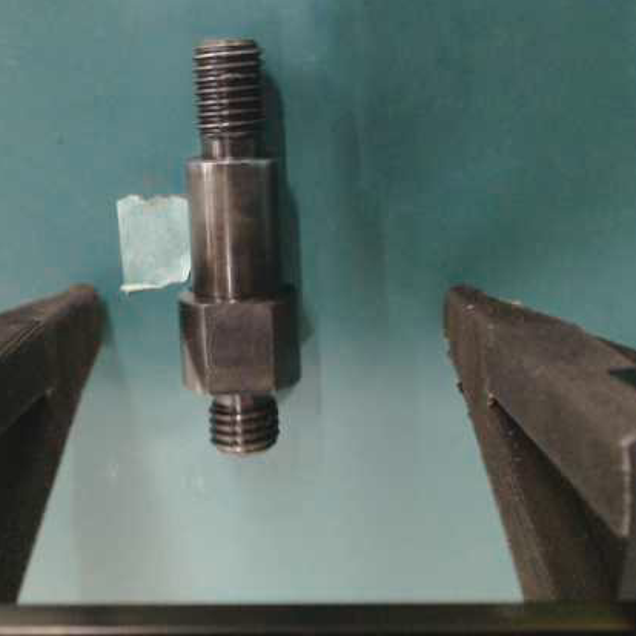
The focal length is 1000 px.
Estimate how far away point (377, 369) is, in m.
0.170
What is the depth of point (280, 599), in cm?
18.0
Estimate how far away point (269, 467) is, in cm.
17.4
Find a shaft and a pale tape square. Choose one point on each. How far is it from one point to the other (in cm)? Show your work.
Shaft: pixel (232, 245), depth: about 14.7 cm
Pale tape square: pixel (154, 238), depth: about 16.1 cm
Offset in the image plane: about 1.3 cm
Depth offset = 16.1 - 14.7 = 1.4 cm
Distance = sqrt(offset in the image plane^2 + depth offset^2) = sqrt(1.3^2 + 1.4^2) = 1.9 cm
